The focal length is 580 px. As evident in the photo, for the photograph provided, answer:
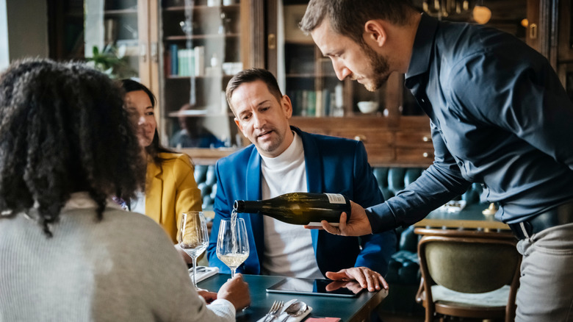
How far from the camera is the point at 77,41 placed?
196 inches

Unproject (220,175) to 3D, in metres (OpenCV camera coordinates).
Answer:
(-0.23, 0.05, 2.04)

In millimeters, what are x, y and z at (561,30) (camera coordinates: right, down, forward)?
(1829, -867, 3869)

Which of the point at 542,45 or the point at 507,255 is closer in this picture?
the point at 507,255

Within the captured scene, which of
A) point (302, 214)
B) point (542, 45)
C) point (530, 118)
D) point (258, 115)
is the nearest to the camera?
point (530, 118)

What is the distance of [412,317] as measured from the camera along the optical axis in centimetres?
348

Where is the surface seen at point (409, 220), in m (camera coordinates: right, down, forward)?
(0.34, 0.16, 1.59)

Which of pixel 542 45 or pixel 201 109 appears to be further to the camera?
pixel 201 109

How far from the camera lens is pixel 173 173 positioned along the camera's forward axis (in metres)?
2.13

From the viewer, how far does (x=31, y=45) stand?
479cm

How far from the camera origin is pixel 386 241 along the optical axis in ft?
6.07

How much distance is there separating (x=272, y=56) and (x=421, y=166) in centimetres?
138

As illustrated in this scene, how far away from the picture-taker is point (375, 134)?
422 centimetres

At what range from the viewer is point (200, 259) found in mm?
2355

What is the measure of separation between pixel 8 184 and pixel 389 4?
895 millimetres

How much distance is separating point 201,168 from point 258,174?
243 centimetres

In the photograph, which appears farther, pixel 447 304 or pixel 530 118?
pixel 447 304

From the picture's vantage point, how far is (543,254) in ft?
3.97

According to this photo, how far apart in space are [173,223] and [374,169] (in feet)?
6.86

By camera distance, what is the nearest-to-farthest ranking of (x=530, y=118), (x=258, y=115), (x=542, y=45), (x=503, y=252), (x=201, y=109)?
(x=530, y=118) < (x=258, y=115) < (x=503, y=252) < (x=542, y=45) < (x=201, y=109)

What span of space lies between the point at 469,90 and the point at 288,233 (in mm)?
917

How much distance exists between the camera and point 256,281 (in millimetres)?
1555

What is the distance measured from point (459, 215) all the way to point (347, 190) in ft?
4.95
